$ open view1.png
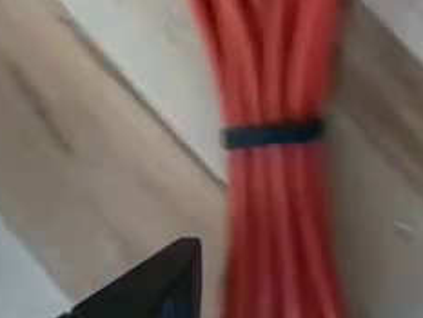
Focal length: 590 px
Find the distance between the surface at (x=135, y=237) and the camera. approx. 119 millimetres
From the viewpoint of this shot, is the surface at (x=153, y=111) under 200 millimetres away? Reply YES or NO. YES
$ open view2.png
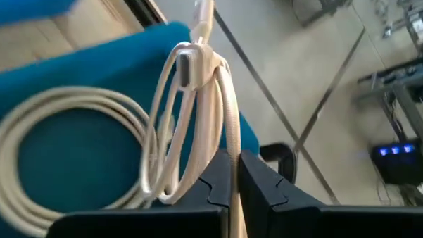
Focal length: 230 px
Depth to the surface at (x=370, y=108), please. approx. 2939 millimetres
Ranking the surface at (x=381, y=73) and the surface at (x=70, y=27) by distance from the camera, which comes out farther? the surface at (x=381, y=73)
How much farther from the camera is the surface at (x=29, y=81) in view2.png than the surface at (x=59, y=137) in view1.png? 54 millimetres
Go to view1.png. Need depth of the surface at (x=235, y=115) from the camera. approx. 104 millimetres
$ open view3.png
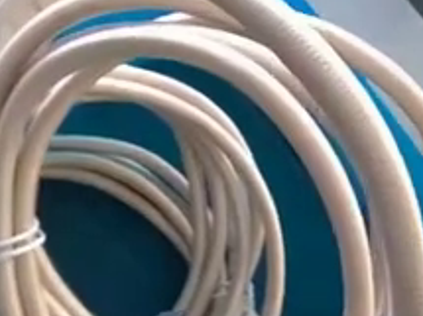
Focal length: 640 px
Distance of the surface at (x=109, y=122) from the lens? approx. 282 millimetres
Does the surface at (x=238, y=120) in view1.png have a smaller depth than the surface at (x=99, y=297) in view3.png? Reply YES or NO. YES
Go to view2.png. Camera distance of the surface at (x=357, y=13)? approx. 3488 millimetres
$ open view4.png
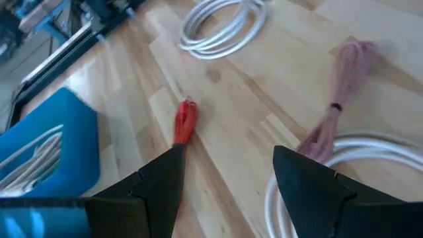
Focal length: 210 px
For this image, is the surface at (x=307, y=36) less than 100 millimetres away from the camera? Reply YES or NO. NO
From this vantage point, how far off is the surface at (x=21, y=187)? approx. 262 millimetres
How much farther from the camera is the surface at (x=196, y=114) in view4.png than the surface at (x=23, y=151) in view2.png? 90 millimetres
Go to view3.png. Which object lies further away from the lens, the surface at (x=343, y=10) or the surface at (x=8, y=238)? the surface at (x=343, y=10)
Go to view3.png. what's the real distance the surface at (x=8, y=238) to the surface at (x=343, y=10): approx. 1539 millimetres
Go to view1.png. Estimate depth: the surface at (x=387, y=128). approx. 100 millimetres
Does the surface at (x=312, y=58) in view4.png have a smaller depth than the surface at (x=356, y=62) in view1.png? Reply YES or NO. NO
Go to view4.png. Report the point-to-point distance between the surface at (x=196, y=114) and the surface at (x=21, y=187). approx. 234 millimetres
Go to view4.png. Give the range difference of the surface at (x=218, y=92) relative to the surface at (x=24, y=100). approx. -296 millimetres
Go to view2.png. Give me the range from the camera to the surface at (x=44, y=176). approx. 200 millimetres
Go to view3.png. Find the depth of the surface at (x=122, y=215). approx. 280 millimetres
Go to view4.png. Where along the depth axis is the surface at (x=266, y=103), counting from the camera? approx. 252 millimetres
